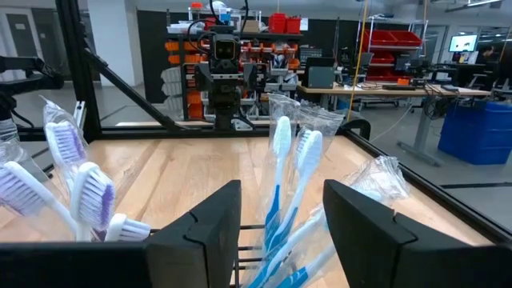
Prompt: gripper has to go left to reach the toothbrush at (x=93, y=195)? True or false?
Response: True.

